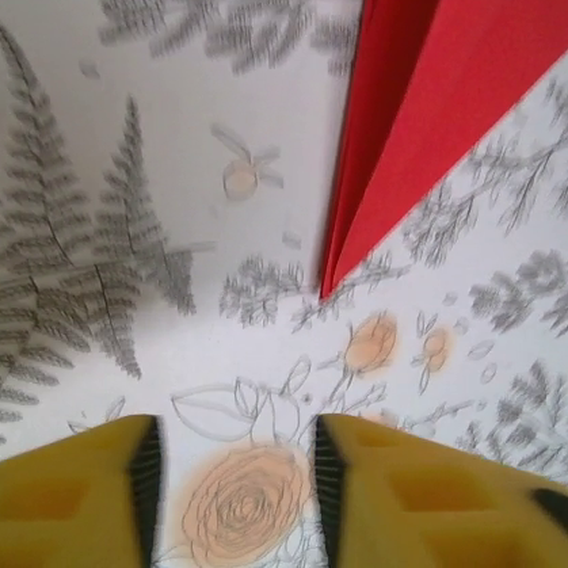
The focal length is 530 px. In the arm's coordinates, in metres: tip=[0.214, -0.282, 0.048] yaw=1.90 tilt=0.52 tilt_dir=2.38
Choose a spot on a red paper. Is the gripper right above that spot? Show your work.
Red paper: at (477, 2)
Where the gripper would land: (167, 359)
Error right in the image ≈ 0.092 m
Error up in the image ≈ 0.086 m
Image right, in the arm's axes = (cos(yaw), sin(yaw)) = (cos(1.90), sin(1.90)) = (-0.323, 0.946)
Image up, in the arm's axes = (-sin(yaw), cos(yaw)) = (-0.946, -0.323)
Move = error right × image right + error up × image up = 0.092 × (-0.323, 0.946) + 0.086 × (-0.946, -0.323) = (-0.111, 0.059) m
Goal = tip + move = (0.214, -0.282) + (-0.111, 0.059) = (0.103, -0.223) m
Length of the move = √((-0.111)² + 0.059²) = 0.126 m
Lined up (within 0.02 m)? 0.126 ≥ 0.02, so no
